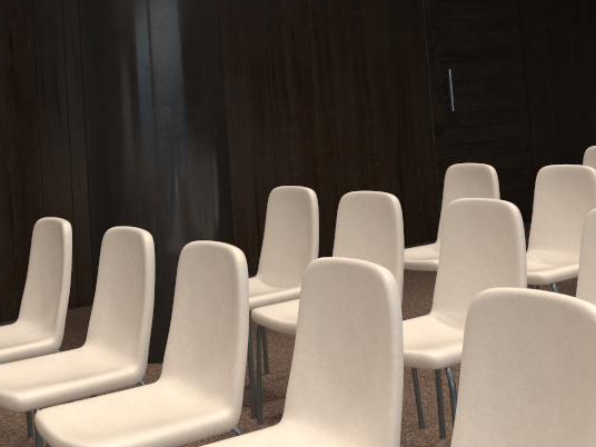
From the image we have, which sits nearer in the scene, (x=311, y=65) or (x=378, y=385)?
(x=378, y=385)

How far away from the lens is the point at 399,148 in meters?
8.44

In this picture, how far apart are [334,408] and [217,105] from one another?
2.98 metres

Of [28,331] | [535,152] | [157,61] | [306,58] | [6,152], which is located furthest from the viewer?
[535,152]

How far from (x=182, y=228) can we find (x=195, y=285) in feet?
7.00

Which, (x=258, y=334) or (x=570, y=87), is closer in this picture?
(x=258, y=334)

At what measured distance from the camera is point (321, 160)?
7.93 m

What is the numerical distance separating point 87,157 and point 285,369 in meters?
1.55

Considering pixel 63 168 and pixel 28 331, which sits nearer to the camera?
pixel 28 331

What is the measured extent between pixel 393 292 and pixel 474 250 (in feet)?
4.68

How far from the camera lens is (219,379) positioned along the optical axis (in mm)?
2926

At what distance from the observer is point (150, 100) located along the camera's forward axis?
506 centimetres

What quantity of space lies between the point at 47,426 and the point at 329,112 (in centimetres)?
545

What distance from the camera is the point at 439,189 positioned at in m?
8.73

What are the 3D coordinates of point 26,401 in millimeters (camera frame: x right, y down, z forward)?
(-820, 528, 3059)

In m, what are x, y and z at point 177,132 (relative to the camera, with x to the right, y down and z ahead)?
(-0.63, -0.47, 5.12)

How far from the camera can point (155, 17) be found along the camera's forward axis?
197 inches

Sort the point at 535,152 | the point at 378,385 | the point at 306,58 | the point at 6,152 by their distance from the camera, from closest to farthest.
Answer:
the point at 378,385
the point at 6,152
the point at 306,58
the point at 535,152

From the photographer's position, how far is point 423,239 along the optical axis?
8.65 m

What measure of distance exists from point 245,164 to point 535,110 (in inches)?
133

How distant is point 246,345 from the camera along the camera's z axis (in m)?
2.82

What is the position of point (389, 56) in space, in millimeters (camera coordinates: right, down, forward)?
(794, -1422, 8319)

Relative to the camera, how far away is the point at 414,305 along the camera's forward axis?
624 cm
